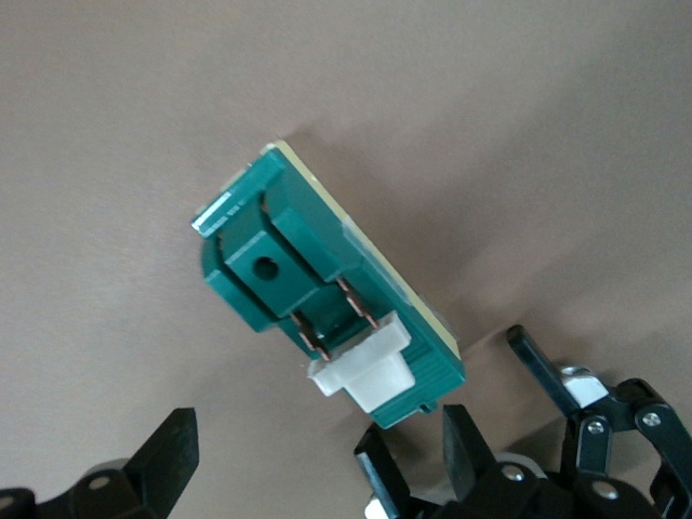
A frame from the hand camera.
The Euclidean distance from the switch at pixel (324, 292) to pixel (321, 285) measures 9 millimeters.
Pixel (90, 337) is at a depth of 203 millimeters.
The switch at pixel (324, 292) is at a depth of 146 millimeters.
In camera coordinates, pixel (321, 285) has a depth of 138 millimeters.
